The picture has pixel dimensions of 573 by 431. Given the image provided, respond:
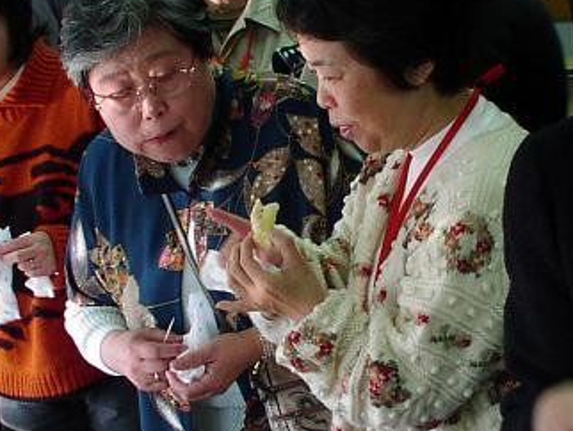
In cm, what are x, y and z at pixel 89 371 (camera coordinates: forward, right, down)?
(270, -39, 31)

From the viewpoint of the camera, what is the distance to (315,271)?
6.18 ft

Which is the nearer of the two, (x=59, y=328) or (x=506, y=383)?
(x=506, y=383)

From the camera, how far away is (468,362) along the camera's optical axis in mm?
1706

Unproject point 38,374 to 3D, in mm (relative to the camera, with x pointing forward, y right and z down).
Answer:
(2684, -495, 318)

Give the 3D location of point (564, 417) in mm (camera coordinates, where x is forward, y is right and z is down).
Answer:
(1170, 245, 177)

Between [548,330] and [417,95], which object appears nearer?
[548,330]

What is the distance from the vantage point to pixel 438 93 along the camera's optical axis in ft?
6.24

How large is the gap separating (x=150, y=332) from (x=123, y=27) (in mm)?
505

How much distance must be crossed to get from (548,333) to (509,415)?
0.10 meters

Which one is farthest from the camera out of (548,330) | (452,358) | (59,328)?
(59,328)

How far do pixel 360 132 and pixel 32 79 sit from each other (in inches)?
42.2

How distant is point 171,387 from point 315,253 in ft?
1.42

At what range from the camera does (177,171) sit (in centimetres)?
235

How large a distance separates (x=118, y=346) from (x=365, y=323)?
2.07 feet

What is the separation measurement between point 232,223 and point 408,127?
1.06 feet

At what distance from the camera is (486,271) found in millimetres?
1708

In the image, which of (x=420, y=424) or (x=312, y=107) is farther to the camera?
(x=312, y=107)

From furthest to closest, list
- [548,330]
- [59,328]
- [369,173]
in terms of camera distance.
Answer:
[59,328] > [369,173] > [548,330]

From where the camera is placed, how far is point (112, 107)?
2.26 m

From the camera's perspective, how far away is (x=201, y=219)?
2274mm

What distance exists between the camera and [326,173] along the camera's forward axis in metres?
2.30

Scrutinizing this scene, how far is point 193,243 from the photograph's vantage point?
7.53 ft
